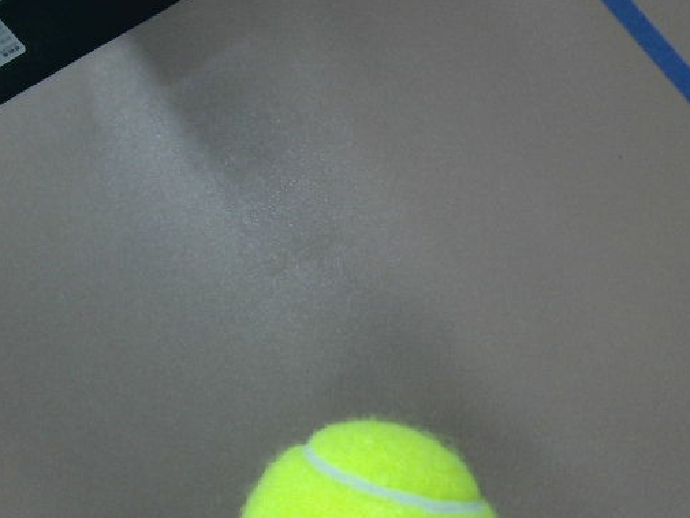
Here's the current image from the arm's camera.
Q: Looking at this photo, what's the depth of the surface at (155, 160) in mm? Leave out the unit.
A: 237
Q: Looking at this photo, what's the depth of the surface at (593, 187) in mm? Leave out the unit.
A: 224
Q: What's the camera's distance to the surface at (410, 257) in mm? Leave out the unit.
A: 221
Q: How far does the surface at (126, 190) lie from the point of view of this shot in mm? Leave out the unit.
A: 234
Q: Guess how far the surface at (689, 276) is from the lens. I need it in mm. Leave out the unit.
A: 213
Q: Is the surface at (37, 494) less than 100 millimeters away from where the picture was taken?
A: no
